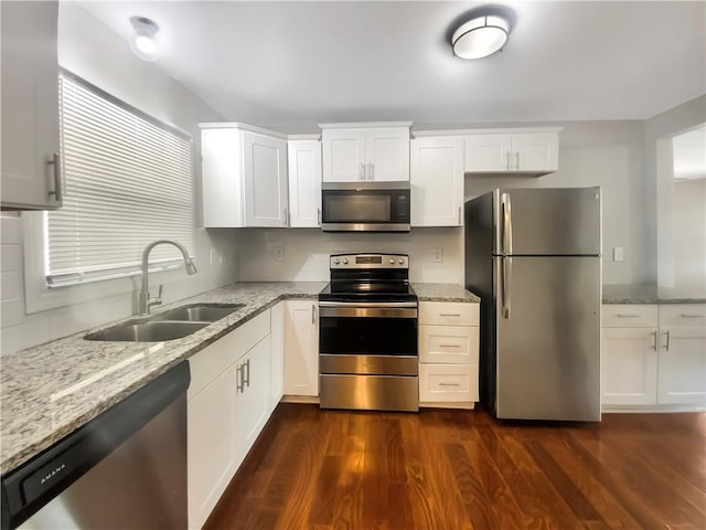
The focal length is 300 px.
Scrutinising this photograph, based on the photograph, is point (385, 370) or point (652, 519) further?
point (385, 370)

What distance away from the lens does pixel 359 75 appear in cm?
201

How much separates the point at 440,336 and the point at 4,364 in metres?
2.24

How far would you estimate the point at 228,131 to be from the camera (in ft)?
7.57

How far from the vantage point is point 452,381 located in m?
2.32

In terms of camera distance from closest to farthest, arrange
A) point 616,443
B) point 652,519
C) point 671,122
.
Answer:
point 652,519 < point 616,443 < point 671,122

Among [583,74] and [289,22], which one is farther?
[583,74]

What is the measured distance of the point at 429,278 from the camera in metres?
2.87

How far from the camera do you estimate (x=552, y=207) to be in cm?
206

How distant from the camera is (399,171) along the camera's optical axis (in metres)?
2.53

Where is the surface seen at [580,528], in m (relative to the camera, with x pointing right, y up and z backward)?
(1.03, -1.19, -1.38)

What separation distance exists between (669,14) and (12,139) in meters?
2.68

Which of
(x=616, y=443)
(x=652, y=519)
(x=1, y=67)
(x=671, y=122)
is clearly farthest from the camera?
(x=671, y=122)

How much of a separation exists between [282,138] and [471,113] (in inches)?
64.2

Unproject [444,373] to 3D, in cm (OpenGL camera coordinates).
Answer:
(69, -83, -232)

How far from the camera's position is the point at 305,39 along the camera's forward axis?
1.64m

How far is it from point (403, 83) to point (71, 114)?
6.06ft

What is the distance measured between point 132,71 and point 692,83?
3.64 meters

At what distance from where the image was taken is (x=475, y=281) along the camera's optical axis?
2.55 meters

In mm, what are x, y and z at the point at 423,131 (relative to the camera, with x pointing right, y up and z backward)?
(595, 1130, -2584)

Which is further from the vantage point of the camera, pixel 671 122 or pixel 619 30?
pixel 671 122

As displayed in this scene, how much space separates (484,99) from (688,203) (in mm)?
1907

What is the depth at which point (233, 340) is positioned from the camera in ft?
4.97
